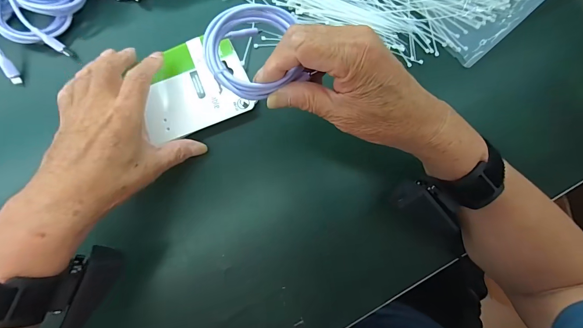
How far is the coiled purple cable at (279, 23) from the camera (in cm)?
24.1
